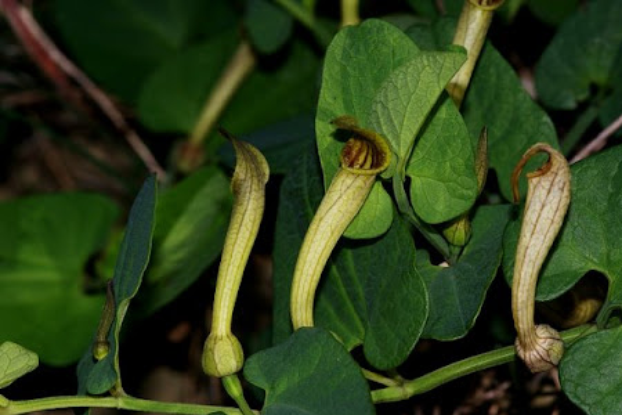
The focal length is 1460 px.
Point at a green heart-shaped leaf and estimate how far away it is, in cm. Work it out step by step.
Location: (123, 288)
Edges: (93, 393), (154, 174)
Size in pixels = √((154 − 93)² + (393 − 174)²) = 227 px
True size ≈ 3.7 cm
Distance = focal length × true size / size in pixels = 1460 × 3.7 / 227 = 23.8 cm
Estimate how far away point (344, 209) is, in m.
0.230
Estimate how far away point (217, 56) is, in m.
0.372
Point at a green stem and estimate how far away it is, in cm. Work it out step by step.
Location: (462, 370)
Edges: (373, 400), (595, 328)
Size in pixels = √((595 − 373)² + (400 − 328)²) = 233 px
True size ≈ 3.8 cm
Distance = focal length × true size / size in pixels = 1460 × 3.8 / 233 = 23.8 cm
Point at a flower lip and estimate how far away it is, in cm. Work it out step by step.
Location: (362, 148)
Edges: (339, 118), (380, 172)
Size in pixels = √((380 − 339)² + (172 − 118)²) = 68 px
True size ≈ 1.0 cm
Distance = focal length × true size / size in pixels = 1460 × 1.0 / 68 = 21.5 cm
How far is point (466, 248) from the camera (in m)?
0.249
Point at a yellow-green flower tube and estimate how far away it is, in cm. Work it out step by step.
Location: (235, 260)
Edges: (219, 376), (252, 147)
Size in pixels = √((252 − 219)² + (376 − 147)²) = 231 px
True size ≈ 3.7 cm
Distance = focal length × true size / size in pixels = 1460 × 3.7 / 231 = 23.4 cm
